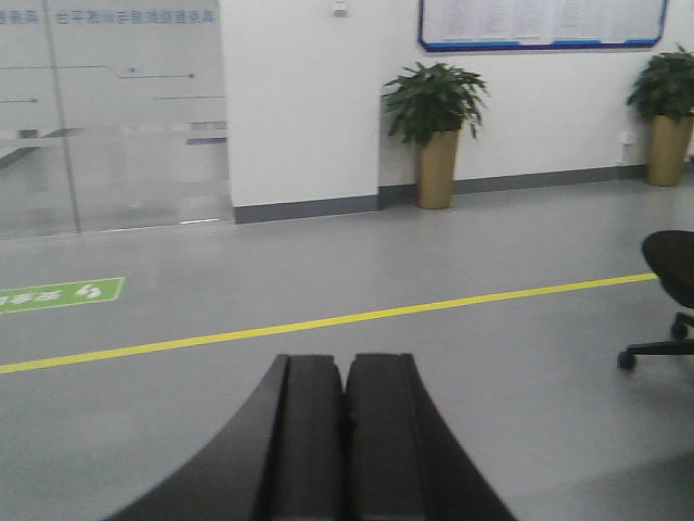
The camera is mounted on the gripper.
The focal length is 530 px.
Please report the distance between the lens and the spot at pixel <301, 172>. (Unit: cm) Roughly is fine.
roughly 328 centimeters
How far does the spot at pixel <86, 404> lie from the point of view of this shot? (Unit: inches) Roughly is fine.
roughly 63 inches
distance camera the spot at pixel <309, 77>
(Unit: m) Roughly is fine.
roughly 3.13 meters
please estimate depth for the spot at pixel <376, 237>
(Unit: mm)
roughly 2985 millimeters
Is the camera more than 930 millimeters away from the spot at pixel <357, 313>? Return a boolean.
true
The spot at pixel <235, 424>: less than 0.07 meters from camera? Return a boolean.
false
